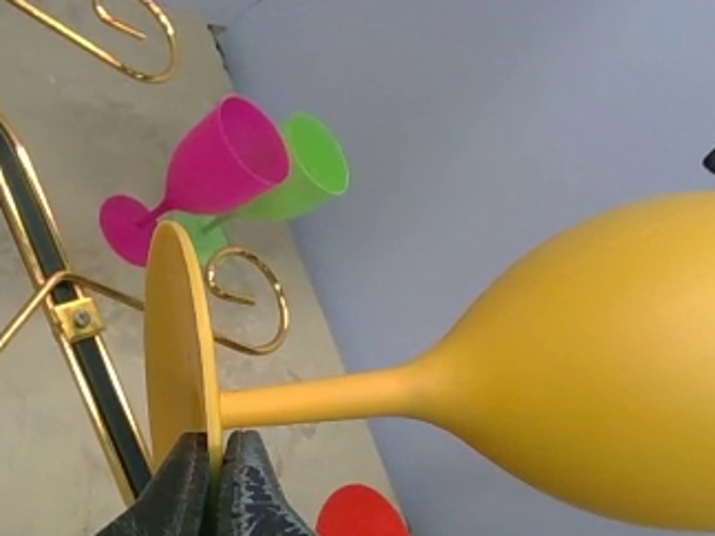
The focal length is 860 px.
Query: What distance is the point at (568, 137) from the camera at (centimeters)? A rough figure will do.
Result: 89 cm
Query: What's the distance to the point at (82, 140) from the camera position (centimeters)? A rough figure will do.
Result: 80 cm
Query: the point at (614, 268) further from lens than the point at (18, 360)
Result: no
